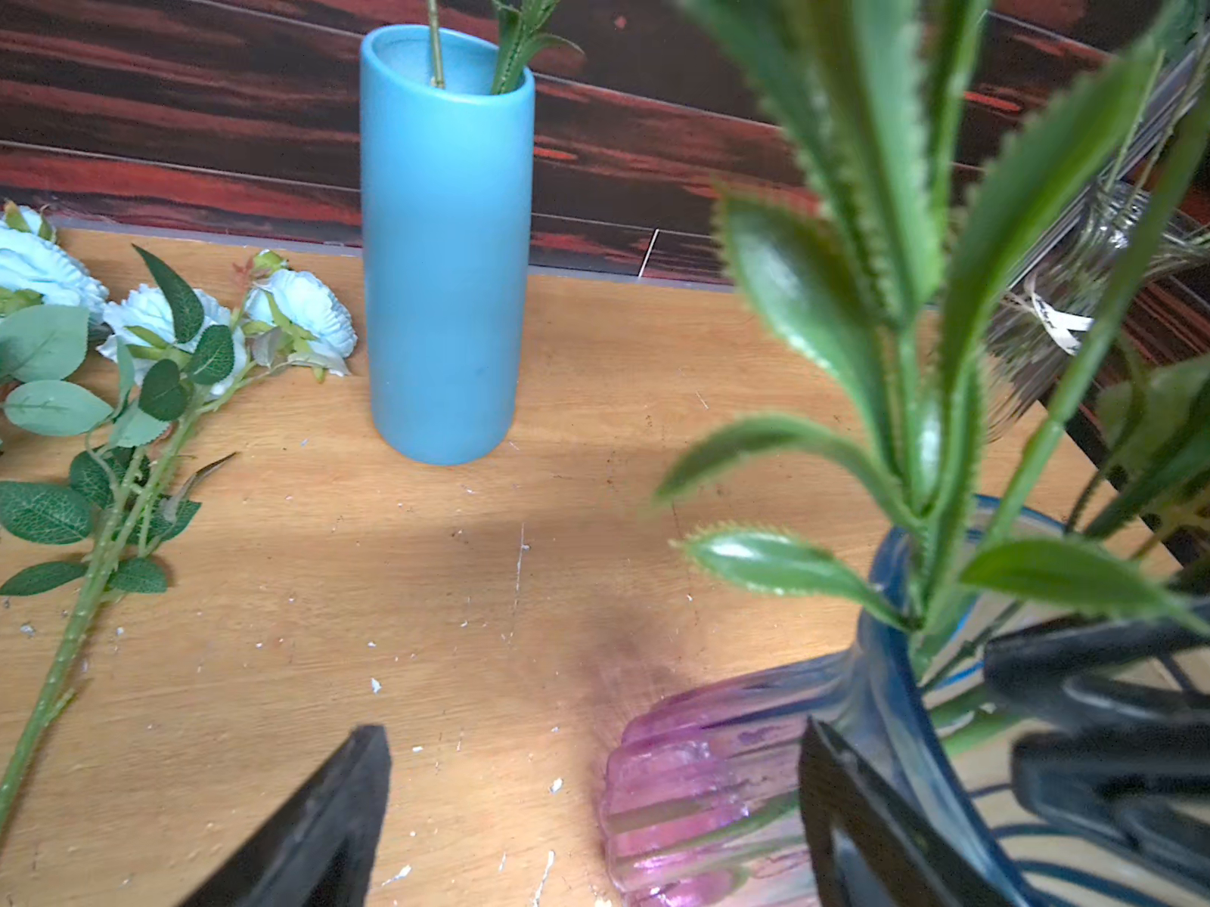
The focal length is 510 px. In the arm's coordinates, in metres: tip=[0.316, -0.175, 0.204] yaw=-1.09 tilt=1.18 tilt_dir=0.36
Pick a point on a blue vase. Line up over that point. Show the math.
Blue vase: at (445, 143)
Going straight down, the gripper lands at: (473, 844)
Gap right in the picture ≈ -0.059 m
Gap up in the picture ≈ 0.205 m
Picture right, in the arm's axes = (cos(yaw), sin(yaw)) = (cos(-1.09), sin(-1.09)) = (0.462, -0.887)
Picture up, in the arm's axes = (-sin(yaw), cos(yaw)) = (0.887, 0.462)
Move = gap right · picture right + gap up · picture up = -0.059 · (0.462, -0.887) + 0.205 · (0.887, 0.462) = (0.155, 0.147) m
Target = tip + move = (0.316, -0.175) + (0.155, 0.147) = (0.471, -0.028) m
Distance to move = √(0.155² + 0.147²) = 0.214 m
Lined up already (within 0.02 m)? 0.214 ≥ 0.02, so no
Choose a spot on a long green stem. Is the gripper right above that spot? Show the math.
Long green stem: at (122, 518)
Going straight down, the gripper lands at: (473, 844)
Gap right in the picture ≈ -0.205 m
Gap up in the picture ≈ 0.131 m
Picture right, in the arm's axes = (cos(yaw), sin(yaw)) = (cos(-1.09), sin(-1.09)) = (0.462, -0.887)
Picture up, in the arm's axes = (-sin(yaw), cos(yaw)) = (0.887, 0.462)
Move = gap right · picture right + gap up · picture up = -0.205 · (0.462, -0.887) + 0.131 · (0.887, 0.462) = (0.021, 0.242) m
Target = tip + move = (0.316, -0.175) + (0.021, 0.242) = (0.337, 0.067) m
Distance to move = √(0.021² + 0.242²) = 0.243 m
Lined up (within 0.02 m)? 0.243 ≥ 0.02, so no
